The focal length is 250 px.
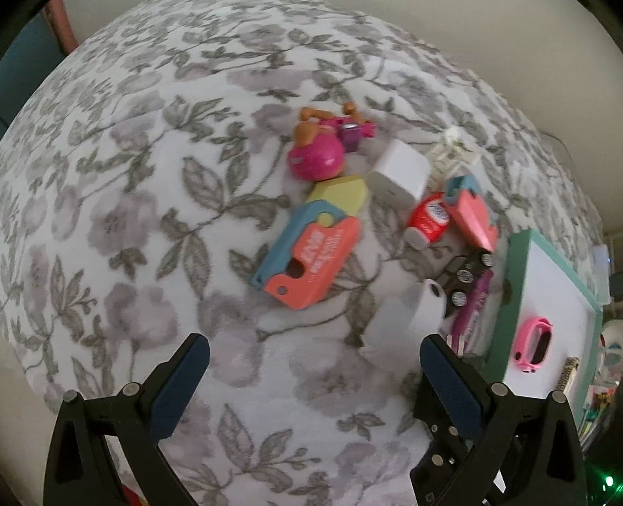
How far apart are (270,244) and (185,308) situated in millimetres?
74

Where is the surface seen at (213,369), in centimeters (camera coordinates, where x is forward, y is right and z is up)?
(14.5, -6.6, -7.7)

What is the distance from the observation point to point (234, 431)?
0.445 ft

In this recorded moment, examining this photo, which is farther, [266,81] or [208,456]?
[266,81]

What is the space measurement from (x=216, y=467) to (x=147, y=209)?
0.204 metres

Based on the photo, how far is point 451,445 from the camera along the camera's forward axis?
8.7cm

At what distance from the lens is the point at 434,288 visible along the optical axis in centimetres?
14.0

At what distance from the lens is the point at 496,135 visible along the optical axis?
23.7 centimetres

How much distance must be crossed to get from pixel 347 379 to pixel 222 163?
0.603 feet

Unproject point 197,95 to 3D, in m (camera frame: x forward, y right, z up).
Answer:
(0.189, -0.109, 0.152)

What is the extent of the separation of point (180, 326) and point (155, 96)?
22.9 centimetres

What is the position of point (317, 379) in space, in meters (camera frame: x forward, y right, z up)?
(0.153, 0.004, -0.084)

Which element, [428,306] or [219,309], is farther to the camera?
[219,309]

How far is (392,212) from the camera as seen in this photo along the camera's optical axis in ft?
0.614

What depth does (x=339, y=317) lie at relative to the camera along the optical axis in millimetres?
165

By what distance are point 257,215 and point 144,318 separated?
0.111m

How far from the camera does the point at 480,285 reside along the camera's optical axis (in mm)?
173

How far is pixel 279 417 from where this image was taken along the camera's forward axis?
143 millimetres

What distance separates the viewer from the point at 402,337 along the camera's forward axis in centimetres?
12.3

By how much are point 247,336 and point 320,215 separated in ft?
0.301

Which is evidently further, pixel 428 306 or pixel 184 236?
pixel 184 236

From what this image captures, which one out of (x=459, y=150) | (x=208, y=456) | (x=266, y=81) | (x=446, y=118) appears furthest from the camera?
(x=446, y=118)

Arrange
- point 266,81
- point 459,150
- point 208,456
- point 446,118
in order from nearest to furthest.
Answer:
point 208,456 → point 459,150 → point 266,81 → point 446,118
